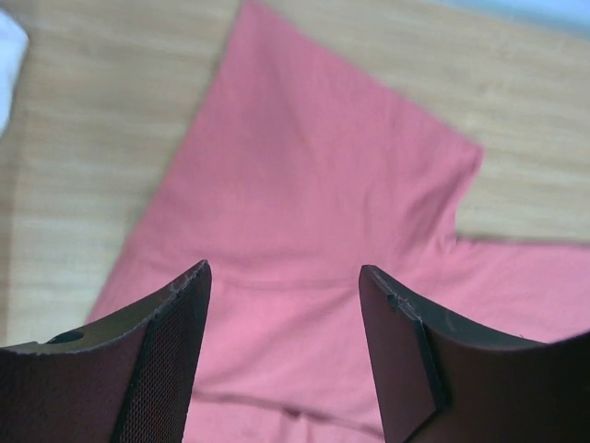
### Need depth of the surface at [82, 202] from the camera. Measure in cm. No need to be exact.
22 cm

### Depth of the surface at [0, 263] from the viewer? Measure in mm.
214 mm

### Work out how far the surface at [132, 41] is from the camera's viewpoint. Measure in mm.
208 mm

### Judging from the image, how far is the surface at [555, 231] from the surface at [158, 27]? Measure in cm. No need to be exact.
34 cm

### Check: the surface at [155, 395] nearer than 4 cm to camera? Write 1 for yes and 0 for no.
0

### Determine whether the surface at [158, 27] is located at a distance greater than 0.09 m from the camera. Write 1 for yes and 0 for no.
1

